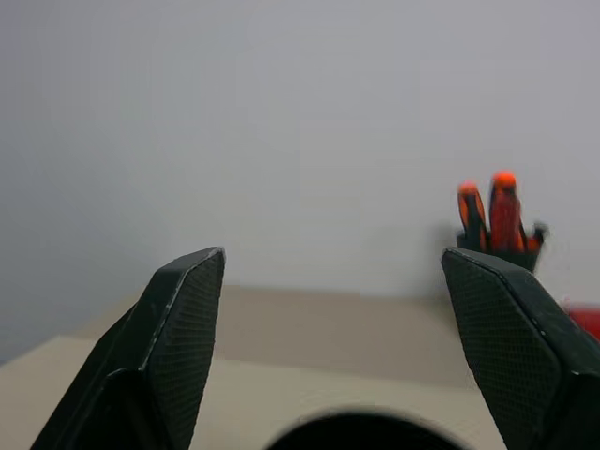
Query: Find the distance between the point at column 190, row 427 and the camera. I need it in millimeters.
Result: Roughly 72 millimeters.
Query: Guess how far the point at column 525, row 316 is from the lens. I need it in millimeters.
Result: It's about 65 millimeters away.
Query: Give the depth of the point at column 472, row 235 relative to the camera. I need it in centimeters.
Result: Its depth is about 38.8 centimeters.
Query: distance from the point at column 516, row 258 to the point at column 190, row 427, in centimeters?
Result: Around 38.2 centimeters, point to point.
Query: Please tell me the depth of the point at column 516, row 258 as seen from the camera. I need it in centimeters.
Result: That's 37.0 centimeters.
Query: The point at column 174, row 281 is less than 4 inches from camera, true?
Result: yes
